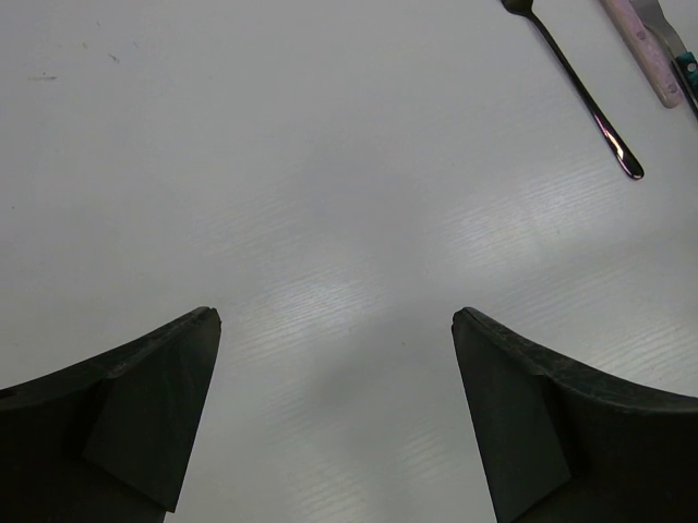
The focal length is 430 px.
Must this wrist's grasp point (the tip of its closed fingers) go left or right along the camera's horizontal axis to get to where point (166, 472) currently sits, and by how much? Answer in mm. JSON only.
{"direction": "left", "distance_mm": 42}

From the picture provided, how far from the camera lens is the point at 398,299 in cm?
29.9

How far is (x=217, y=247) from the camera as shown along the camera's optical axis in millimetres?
306

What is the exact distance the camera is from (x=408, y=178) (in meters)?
0.310

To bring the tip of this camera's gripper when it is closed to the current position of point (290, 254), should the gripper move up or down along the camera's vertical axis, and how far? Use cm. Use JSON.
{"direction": "up", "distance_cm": 2.6}

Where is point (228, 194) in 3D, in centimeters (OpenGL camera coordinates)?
(-9.0, 5.3, -31.1)

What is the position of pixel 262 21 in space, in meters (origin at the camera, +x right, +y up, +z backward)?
(-0.070, 0.192, -0.329)

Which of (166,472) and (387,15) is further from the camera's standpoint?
(387,15)

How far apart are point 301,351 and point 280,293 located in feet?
0.140

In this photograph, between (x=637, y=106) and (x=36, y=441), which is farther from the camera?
(x=637, y=106)

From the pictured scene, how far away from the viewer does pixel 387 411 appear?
0.289m

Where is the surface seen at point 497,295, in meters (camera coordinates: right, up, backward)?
(0.102, -0.020, -0.298)

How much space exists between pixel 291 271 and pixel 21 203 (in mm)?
209

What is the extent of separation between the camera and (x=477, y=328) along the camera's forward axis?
125 millimetres

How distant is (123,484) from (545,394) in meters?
0.089

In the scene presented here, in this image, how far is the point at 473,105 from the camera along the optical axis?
1.038 feet

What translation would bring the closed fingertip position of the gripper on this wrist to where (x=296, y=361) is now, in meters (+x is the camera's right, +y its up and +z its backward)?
(-0.033, -0.048, -0.145)

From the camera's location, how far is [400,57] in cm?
32.3

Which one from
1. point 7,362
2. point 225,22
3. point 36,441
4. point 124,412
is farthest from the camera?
point 225,22

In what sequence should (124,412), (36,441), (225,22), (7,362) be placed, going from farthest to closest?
(225,22) > (7,362) > (124,412) > (36,441)

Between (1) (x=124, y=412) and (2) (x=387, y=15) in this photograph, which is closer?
(1) (x=124, y=412)

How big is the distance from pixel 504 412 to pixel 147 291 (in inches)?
10.68

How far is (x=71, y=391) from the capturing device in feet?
0.254

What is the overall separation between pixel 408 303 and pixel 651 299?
6.72 inches

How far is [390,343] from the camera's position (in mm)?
295

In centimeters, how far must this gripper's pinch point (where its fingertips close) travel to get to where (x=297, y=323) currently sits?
15.4

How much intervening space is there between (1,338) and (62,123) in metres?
0.164
